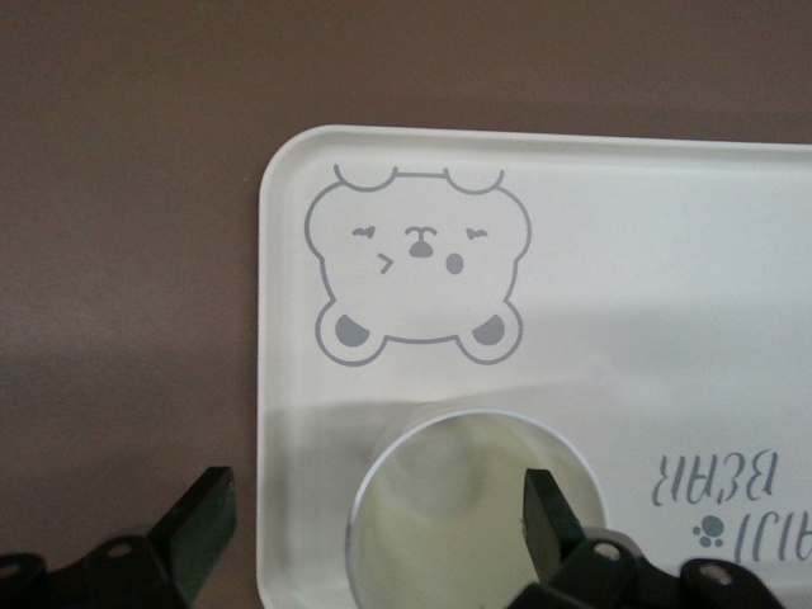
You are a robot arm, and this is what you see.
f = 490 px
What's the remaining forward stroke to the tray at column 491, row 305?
6.7 cm or so.

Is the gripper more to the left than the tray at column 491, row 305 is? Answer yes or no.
yes

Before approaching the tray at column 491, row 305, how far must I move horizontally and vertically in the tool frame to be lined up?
It's 4.8 cm right and 5.9 cm up in the gripper's frame.

